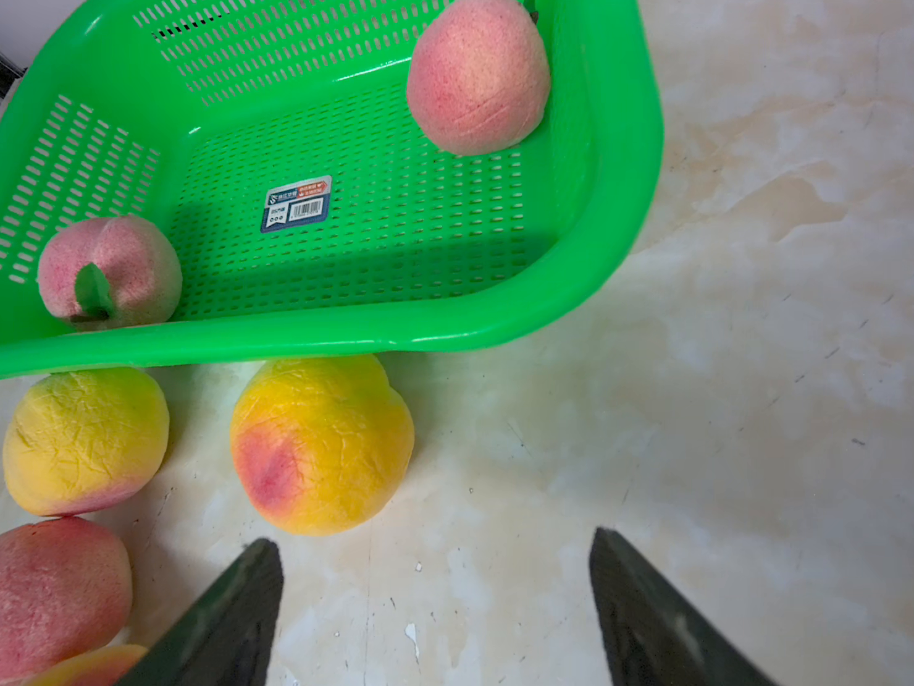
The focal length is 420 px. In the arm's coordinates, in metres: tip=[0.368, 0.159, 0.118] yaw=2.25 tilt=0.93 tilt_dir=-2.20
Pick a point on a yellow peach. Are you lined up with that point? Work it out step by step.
Yellow peach: at (319, 442)
Spot straight below the gripper: (513, 546)
Error right in the picture: about -0.060 m
Error up in the picture: about 0.033 m
Picture right, in the arm's axes = (cos(yaw), sin(yaw)) = (cos(2.25), sin(2.25)) = (-0.628, 0.778)
Picture up, in the arm's axes = (-sin(yaw), cos(yaw)) = (-0.778, -0.628)
Move = error right * picture right + error up * picture up = -0.060 * (-0.628, 0.778) + 0.033 * (-0.778, -0.628) = (0.012, -0.067) m
Goal = tip + move = (0.368, 0.159) + (0.012, -0.067) = (0.380, 0.092) m
Length of the move = sqrt(0.012^2 + (-0.067)^2) = 0.068 m
Lined up (within 0.02 m)? 0.068 >= 0.02, so no
